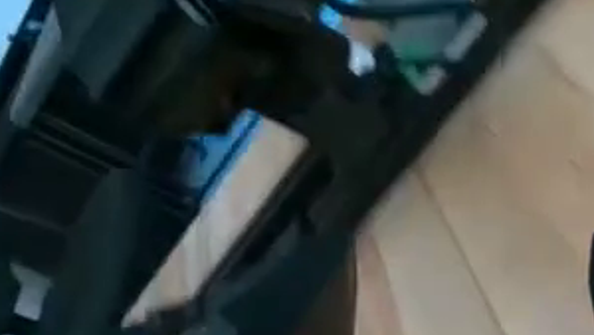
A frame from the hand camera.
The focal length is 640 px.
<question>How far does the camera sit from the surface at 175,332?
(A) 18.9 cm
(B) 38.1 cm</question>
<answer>B</answer>
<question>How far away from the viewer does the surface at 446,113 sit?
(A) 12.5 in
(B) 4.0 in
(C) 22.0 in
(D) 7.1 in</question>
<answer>A</answer>
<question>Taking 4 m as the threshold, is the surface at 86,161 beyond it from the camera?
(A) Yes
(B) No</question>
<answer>B</answer>
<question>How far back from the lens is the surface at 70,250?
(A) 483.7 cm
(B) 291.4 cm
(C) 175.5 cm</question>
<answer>C</answer>
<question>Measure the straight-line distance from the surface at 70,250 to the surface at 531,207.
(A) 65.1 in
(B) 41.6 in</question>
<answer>A</answer>
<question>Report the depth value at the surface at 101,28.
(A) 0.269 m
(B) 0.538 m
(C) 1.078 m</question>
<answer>A</answer>
